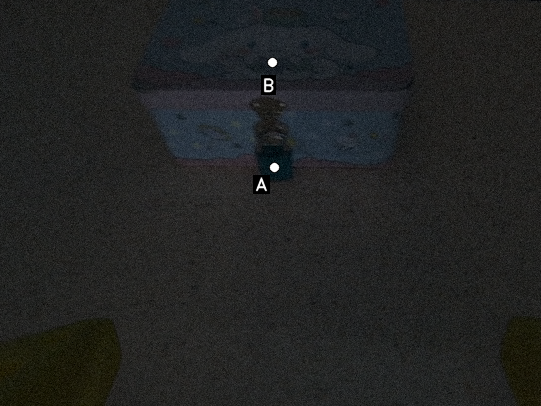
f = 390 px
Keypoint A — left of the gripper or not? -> yes
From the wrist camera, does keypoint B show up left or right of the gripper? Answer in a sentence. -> Relative to my fingers, keypoint B is on my left.
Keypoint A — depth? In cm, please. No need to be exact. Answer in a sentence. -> Keypoint A sits 27 centimeters from the camera.
